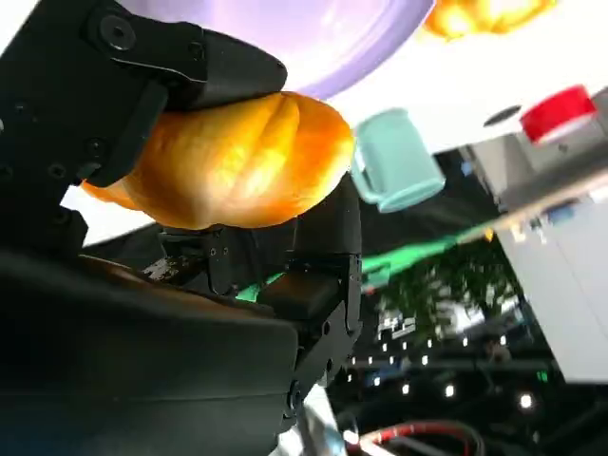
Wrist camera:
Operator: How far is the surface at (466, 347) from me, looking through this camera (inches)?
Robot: 141.0 inches
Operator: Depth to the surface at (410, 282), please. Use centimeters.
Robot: 340.5 centimeters
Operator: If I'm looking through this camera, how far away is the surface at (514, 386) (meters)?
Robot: 3.354 meters
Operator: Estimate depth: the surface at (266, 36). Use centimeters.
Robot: 23.7 centimeters
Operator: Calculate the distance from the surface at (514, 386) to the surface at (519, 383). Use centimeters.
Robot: 5.2 centimeters
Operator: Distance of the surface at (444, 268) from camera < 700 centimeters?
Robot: yep
